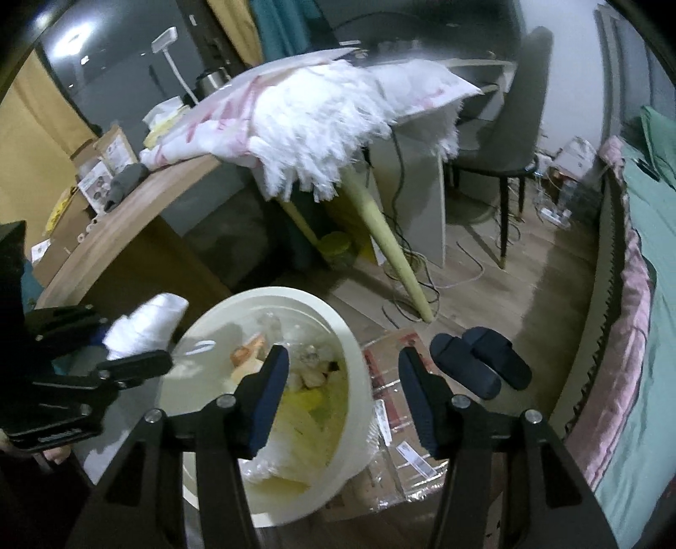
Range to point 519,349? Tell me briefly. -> 65.2 cm from the camera.
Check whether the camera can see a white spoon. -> no
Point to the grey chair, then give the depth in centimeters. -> 507,139, 52.2 cm
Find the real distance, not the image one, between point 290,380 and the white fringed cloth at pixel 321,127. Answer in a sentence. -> It's about 26.8 cm.
